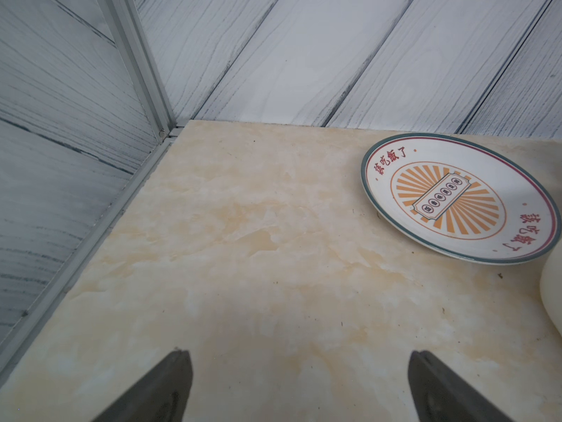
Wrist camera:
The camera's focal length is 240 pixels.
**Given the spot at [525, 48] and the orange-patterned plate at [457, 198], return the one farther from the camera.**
the spot at [525, 48]

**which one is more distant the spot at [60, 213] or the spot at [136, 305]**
the spot at [60, 213]

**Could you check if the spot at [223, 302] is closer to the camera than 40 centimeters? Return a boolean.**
true

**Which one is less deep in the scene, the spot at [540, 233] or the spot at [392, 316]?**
the spot at [392, 316]

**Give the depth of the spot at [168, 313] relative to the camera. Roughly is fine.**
about 19 centimeters

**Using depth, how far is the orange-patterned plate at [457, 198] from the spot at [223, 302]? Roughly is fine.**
about 27 centimeters

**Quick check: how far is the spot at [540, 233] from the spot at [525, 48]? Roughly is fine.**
about 26 centimeters

